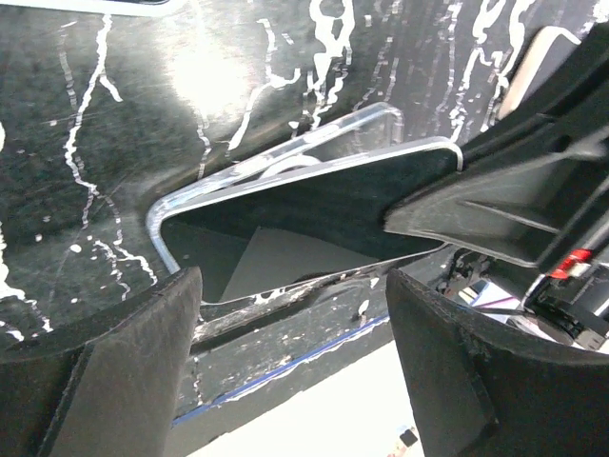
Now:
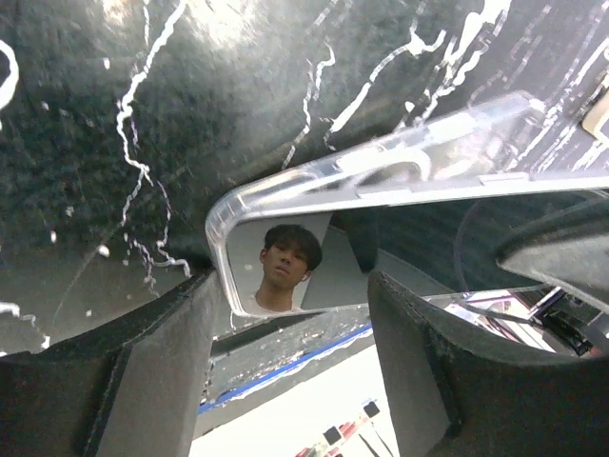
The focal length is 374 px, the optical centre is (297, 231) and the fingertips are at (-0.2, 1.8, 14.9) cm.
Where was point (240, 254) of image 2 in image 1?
[178, 247]
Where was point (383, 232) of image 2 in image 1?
[274, 217]
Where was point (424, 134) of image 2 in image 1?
[301, 142]
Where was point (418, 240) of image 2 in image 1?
[307, 219]
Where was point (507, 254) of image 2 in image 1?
[386, 220]
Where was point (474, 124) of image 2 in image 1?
[339, 130]
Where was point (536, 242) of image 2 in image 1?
[400, 205]
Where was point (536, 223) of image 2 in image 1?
[395, 190]
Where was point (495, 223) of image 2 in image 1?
[361, 196]
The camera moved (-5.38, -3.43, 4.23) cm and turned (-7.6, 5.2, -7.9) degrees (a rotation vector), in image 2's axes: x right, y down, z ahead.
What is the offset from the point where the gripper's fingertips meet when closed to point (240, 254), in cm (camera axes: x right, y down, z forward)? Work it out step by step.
Same point in image 1: (178, 247)
Lens distortion: small
With the camera's turn undone = (178, 247) rotated by (7.6, -5.2, 7.9) degrees = (141, 177)
Disparity in x = 141 - 240 = -99 px
Pixels from centre = 141 - 297 = -156 px
Depth = (focal length × move right - pixels from centre × move ahead) / disparity = (374 × (-5.38) - (-156) × 4.23) / (-99) = (-2012.12 - (-659.88)) / (-99) = -1352.24 / (-99) = 13.7 cm
Right of the camera = (x - centre x) × depth / focal length = (240 - 297) × 13.7 / 374 = -2.1 cm
Down from the camera = (y - centre y) × depth / focal length = (254 - 231) × 13.7 / 374 = 0.8 cm
From the fingertips = (right, down, depth) - fingertips = (-2.1, 0.8, 13.7) - (-0.2, 1.8, 14.9) = (-1.9, -1.0, -1.2) cm
Would the fingertips close on that exact spot? maybe
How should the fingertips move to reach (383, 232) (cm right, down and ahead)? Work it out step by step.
Same point in image 1: (274, 217)
Lens distortion: small
With the camera's turn undone = (274, 217) rotated by (7.6, -5.2, 7.9) degrees = (245, 161)
Disparity in x = 245 - 383 = -138 px
Pixels from centre = 245 - 297 = -52 px
Depth = (focal length × move right - pixels from centre × move ahead) / disparity = (374 × (-5.38) - (-52) × 4.23) / (-138) = (-2012.12 - (-219.96)) / (-138) = -1792.16 / (-138) = 13.0 cm
Right of the camera = (x - centre x) × depth / focal length = (383 - 297) × 13.0 / 374 = 3.0 cm
Down from the camera = (y - centre y) × depth / focal length = (232 - 231) × 13.0 / 374 = 0.0 cm
From the fingertips = (right, down, depth) - fingertips = (3.0, 0.0, 13.0) - (-0.2, 1.8, 14.9) = (3.2, -1.8, -1.9) cm
Would the fingertips close on that exact spot? no
